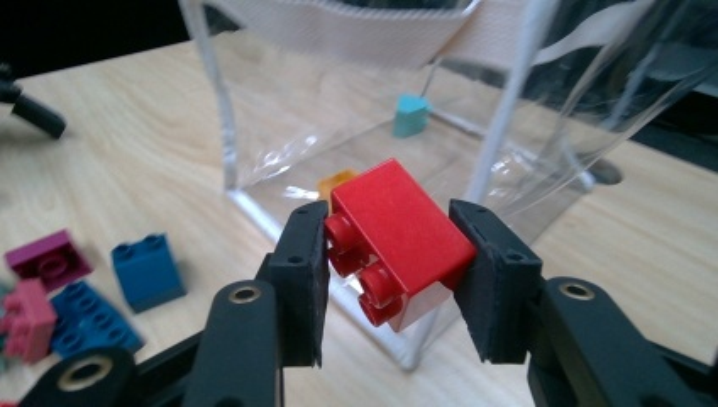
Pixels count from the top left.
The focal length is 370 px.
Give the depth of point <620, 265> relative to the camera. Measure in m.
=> Point <620, 265> sits about 0.268 metres away.
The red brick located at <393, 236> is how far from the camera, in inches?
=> Close to 3.3 inches.
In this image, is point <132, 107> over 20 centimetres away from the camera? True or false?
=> True
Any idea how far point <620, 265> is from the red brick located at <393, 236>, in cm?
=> They're about 26.3 centimetres apart.
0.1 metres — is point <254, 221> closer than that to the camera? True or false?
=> False
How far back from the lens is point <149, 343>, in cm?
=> 21.1 centimetres, roughly.
